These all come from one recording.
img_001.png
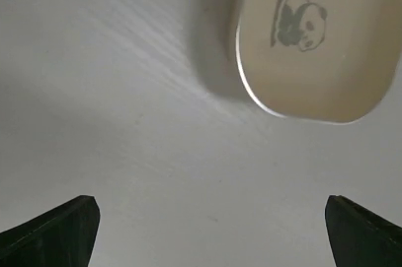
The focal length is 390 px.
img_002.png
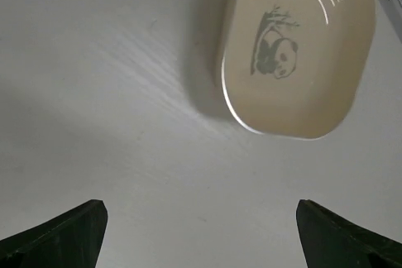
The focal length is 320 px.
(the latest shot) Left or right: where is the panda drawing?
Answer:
Right
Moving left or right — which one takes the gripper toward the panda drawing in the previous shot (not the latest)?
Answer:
Right
